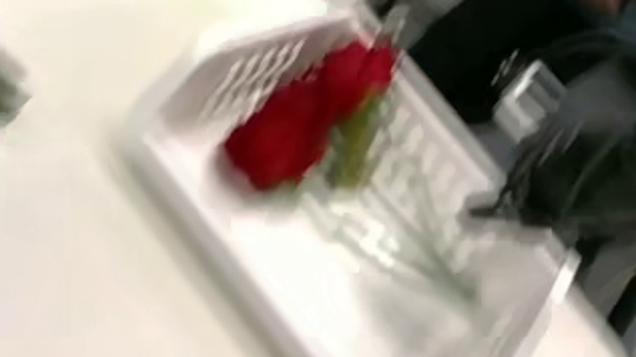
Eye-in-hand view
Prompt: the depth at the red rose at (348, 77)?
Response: In this image, the depth of the red rose at (348, 77) is roughly 76 cm.

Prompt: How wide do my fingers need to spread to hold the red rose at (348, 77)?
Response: A grasp on the red rose at (348, 77) requires a jaw opening of about 6 cm.

